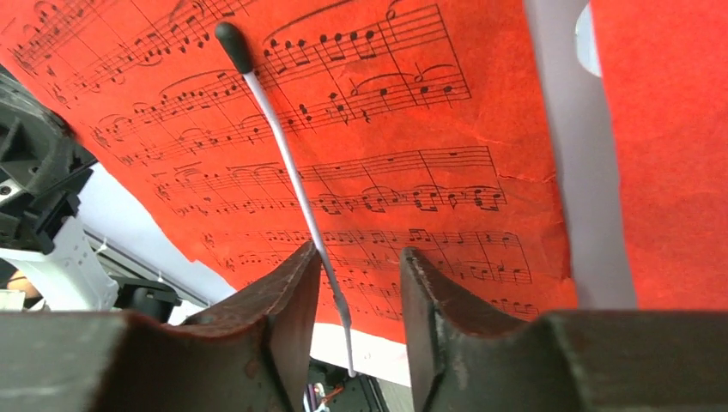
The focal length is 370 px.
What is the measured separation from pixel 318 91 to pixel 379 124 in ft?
0.07

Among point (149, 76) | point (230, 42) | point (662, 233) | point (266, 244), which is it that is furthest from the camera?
point (266, 244)

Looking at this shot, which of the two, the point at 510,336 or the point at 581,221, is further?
the point at 581,221

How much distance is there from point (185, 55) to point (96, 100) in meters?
0.06

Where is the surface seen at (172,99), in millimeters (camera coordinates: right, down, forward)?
(-69, -38, 131)

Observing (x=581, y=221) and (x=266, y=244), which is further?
(x=266, y=244)

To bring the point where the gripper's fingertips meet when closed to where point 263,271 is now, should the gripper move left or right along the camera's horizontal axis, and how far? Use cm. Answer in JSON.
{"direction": "left", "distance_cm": 5.3}

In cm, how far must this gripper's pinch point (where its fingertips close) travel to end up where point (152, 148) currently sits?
9.8

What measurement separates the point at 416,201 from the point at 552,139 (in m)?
0.05

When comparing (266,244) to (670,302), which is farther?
(266,244)

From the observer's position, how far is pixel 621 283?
11.2 centimetres

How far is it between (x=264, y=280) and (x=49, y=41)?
0.395ft

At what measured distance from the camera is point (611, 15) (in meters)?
0.06

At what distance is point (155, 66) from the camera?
0.12 m

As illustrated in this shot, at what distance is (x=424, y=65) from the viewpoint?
9.1 cm

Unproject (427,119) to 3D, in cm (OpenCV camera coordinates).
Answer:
(1.7, -2.4, 10.2)

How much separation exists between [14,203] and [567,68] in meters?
0.40

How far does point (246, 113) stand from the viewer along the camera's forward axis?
4.91 inches

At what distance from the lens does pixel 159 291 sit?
0.53 metres

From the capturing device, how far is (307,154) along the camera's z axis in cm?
12.9

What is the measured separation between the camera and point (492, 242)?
4.91 inches

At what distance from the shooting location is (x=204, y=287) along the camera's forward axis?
791mm

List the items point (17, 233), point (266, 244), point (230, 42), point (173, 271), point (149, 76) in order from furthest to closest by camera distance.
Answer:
point (173, 271)
point (17, 233)
point (266, 244)
point (149, 76)
point (230, 42)

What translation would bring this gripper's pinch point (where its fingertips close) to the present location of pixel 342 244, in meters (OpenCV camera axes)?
(-0.007, -0.001, 0.009)

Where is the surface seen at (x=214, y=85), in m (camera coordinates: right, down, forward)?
(-0.049, -0.039, 0.119)

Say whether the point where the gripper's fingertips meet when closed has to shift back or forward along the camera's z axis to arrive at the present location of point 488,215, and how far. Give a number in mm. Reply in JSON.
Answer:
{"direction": "back", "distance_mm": 32}

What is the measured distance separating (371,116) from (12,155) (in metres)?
0.23
